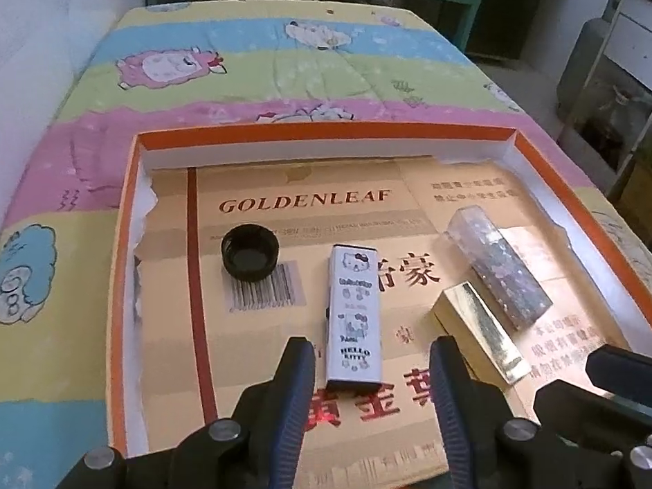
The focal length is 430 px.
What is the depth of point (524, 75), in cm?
211.5
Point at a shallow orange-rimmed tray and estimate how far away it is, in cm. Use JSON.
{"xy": [124, 282], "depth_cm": 18.0}
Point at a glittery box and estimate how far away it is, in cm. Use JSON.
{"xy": [498, 268], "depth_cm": 23.8}
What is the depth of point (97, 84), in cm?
34.0
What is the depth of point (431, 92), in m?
0.44
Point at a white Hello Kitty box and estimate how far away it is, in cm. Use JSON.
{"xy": [354, 316], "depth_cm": 20.1}
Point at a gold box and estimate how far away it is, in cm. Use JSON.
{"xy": [481, 334], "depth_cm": 20.4}
